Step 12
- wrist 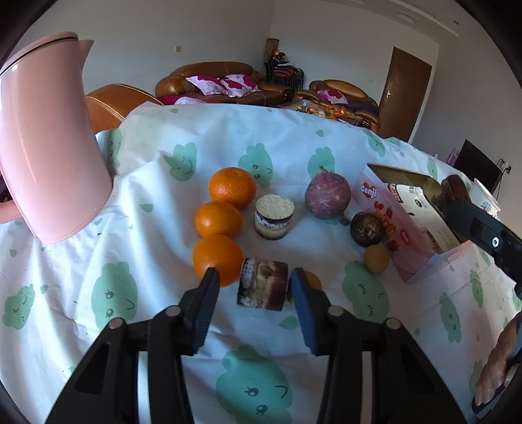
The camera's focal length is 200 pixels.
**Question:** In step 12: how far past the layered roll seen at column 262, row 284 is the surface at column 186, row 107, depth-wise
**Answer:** 12.2 cm

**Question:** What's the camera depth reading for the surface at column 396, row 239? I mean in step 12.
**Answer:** 16.8 cm

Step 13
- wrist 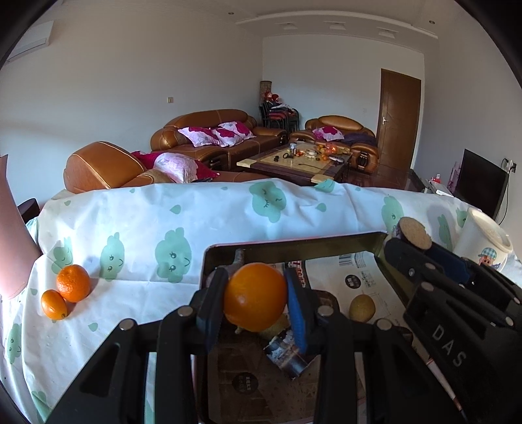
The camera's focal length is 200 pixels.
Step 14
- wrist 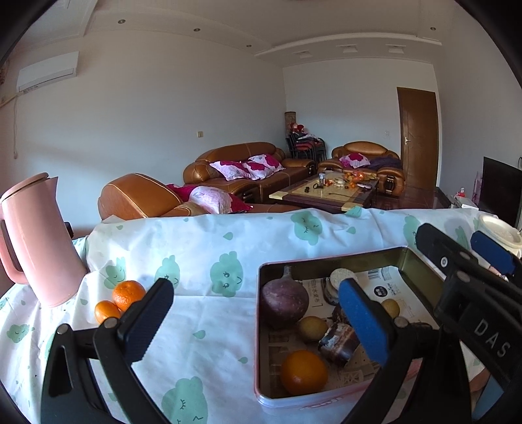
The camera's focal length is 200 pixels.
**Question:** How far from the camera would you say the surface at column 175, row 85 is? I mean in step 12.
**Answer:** 175.1 cm

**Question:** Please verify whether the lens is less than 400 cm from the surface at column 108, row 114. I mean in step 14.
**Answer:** yes

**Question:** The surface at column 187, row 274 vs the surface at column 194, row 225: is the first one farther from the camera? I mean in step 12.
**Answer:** no

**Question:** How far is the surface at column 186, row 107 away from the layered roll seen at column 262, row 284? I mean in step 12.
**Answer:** 25.6 cm

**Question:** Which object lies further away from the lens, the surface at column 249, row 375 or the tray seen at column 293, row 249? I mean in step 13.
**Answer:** the tray seen at column 293, row 249

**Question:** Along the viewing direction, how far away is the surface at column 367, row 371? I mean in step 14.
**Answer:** 11.5 cm

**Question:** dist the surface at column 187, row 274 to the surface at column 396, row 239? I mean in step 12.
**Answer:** 19.9 cm

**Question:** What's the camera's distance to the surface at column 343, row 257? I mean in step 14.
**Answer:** 21.3 cm

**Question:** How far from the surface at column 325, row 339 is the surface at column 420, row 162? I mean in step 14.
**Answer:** 453.9 cm

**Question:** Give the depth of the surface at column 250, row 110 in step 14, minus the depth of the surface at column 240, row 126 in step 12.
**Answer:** 304.0 cm

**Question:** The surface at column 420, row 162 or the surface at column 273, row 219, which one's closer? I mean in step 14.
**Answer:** the surface at column 273, row 219

